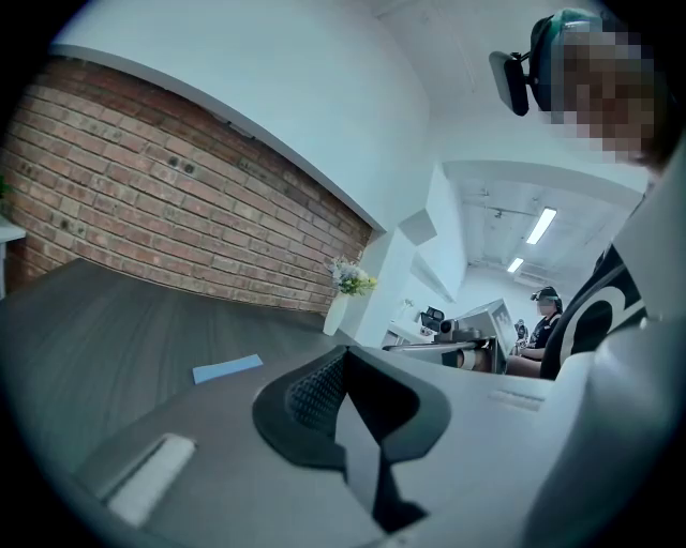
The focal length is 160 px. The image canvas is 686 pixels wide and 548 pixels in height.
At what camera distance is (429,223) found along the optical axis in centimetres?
103.0

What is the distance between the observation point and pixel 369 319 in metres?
1.073

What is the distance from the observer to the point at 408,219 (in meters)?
0.988

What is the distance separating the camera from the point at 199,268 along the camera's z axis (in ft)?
1.651

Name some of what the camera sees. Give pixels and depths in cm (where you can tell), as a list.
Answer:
- notebook (227, 370)
- person (543, 324)
- vase (340, 305): 73.0 cm

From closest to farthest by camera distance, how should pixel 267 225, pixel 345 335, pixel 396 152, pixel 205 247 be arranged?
pixel 205 247 → pixel 267 225 → pixel 345 335 → pixel 396 152

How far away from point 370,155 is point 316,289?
821mm

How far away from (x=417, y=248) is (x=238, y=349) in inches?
57.55

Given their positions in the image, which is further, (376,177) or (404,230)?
(404,230)

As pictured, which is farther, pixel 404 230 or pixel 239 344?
pixel 404 230

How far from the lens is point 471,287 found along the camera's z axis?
477.6 centimetres

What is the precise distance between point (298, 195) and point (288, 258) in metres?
0.310

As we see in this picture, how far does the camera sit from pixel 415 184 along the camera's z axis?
38.09 inches

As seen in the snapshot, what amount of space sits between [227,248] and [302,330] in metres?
0.462

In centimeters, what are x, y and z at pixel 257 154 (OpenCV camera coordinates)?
(-35.9, -48.6, 53.1)

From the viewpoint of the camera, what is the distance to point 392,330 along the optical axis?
4.804 ft

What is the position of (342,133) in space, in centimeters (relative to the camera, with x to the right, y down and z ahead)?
(-1.2, -65.2, 61.9)

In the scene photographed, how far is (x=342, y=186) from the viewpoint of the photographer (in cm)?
70.7
